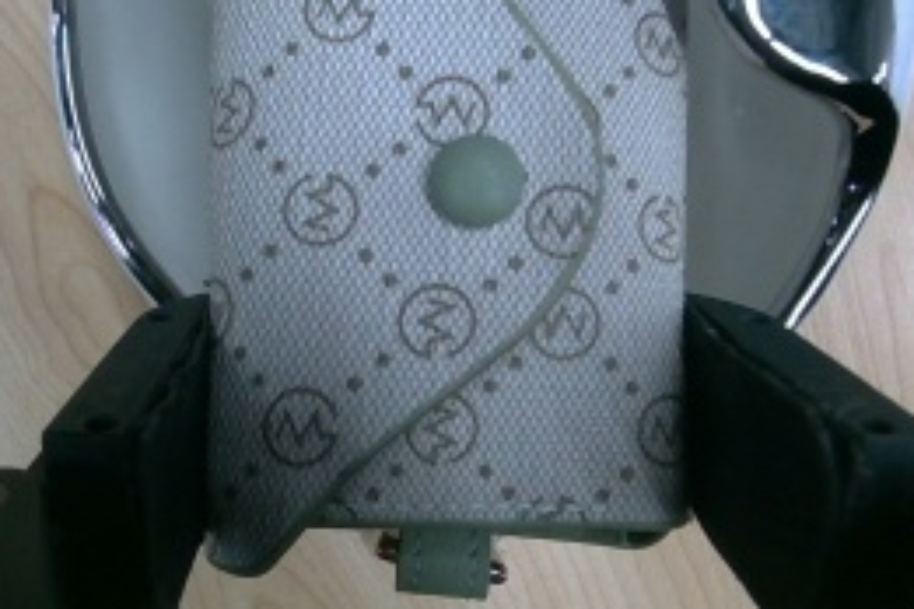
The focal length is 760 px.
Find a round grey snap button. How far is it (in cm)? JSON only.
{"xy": [474, 183], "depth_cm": 7.7}
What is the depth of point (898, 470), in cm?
6.4
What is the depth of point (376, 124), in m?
0.078
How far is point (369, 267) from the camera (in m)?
0.078
